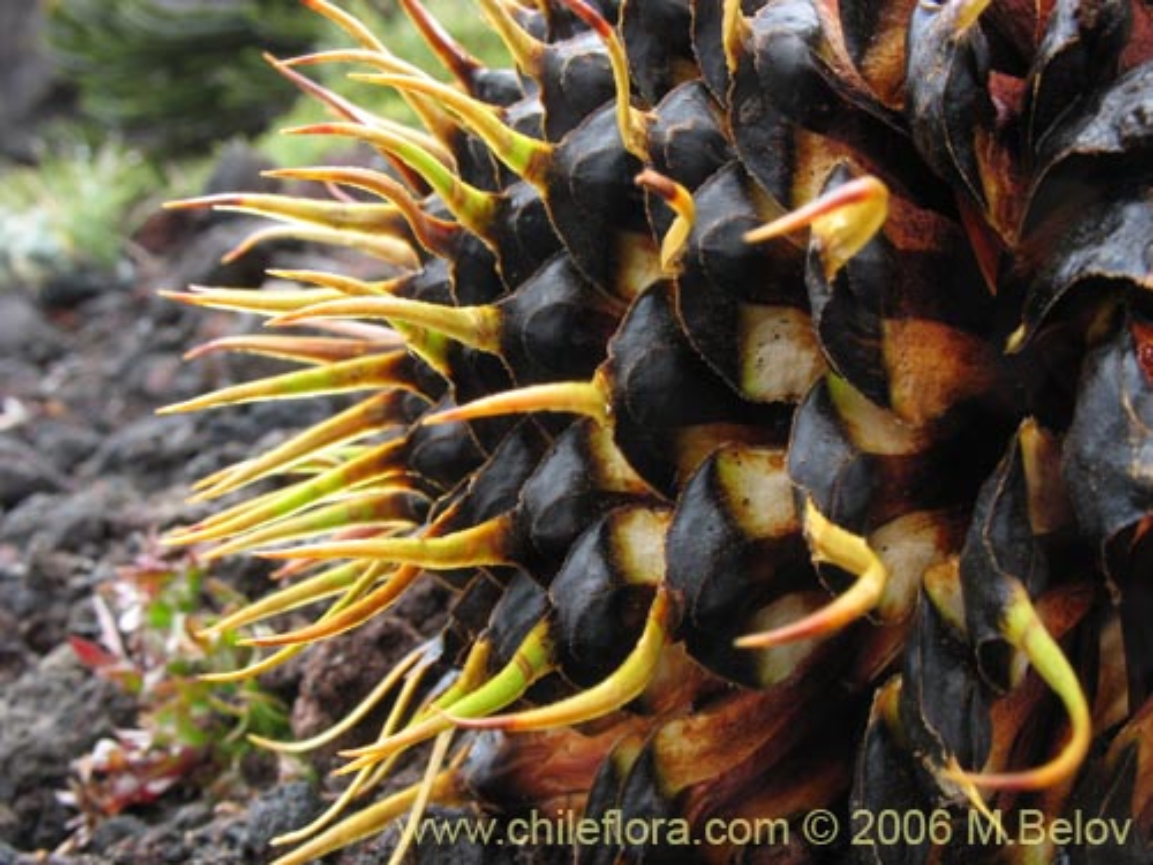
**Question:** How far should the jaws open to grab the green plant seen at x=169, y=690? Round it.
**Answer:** To fit around the green plant seen at x=169, y=690, the fingers should spread 3 centimeters.

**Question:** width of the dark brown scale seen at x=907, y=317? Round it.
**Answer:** The span of the dark brown scale seen at x=907, y=317 from edge to edge is 2 centimeters.

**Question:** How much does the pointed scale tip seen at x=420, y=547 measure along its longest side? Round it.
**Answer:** The span of the pointed scale tip seen at x=420, y=547 along its longest direction is 3 centimeters.

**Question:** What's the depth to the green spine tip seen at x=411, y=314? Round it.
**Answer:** The camera sees the green spine tip seen at x=411, y=314 at a depth of 25 centimeters.

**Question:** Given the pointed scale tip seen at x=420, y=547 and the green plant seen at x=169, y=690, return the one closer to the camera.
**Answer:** Of the pointed scale tip seen at x=420, y=547 and the green plant seen at x=169, y=690, nearest the camera position is the pointed scale tip.

